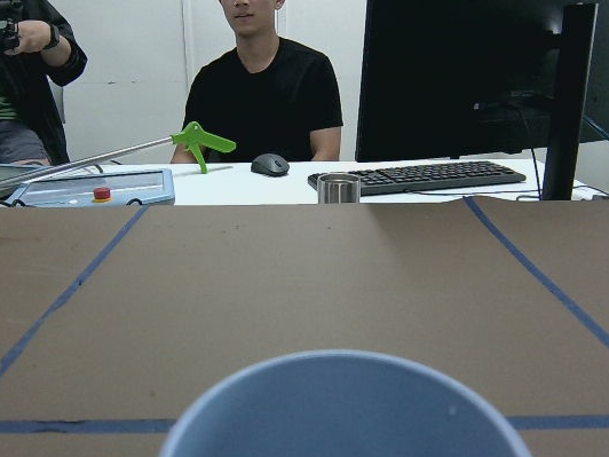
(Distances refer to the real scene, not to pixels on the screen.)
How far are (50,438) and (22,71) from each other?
1626 mm

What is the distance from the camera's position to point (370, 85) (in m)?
0.678

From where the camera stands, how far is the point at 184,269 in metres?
0.478

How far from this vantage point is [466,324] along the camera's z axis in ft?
1.264

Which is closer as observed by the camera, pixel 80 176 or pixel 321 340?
pixel 321 340

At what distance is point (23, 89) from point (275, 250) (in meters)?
1.428

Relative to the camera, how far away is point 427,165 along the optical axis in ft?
3.955

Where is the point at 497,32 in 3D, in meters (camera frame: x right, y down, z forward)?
(0.258, -0.262, 0.715)

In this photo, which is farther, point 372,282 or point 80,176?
point 80,176

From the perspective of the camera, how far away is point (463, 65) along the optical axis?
0.715m

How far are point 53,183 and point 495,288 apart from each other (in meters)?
0.904

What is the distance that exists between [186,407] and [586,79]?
0.640m

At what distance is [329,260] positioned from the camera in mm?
498

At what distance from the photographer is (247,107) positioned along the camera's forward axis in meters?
1.548

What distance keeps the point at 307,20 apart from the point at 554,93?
1881mm

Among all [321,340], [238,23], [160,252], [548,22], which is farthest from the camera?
[238,23]

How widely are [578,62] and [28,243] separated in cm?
68.3

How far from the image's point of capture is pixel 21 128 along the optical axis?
1540 millimetres

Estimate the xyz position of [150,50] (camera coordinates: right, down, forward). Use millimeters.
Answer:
(-707, -815, 2408)

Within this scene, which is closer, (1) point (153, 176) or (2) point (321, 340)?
(2) point (321, 340)

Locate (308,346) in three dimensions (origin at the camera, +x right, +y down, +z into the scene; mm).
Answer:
(3, 80, 359)

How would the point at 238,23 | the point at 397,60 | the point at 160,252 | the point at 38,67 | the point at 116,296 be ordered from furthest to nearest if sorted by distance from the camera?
1. the point at 38,67
2. the point at 238,23
3. the point at 397,60
4. the point at 160,252
5. the point at 116,296

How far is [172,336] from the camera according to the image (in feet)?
1.216
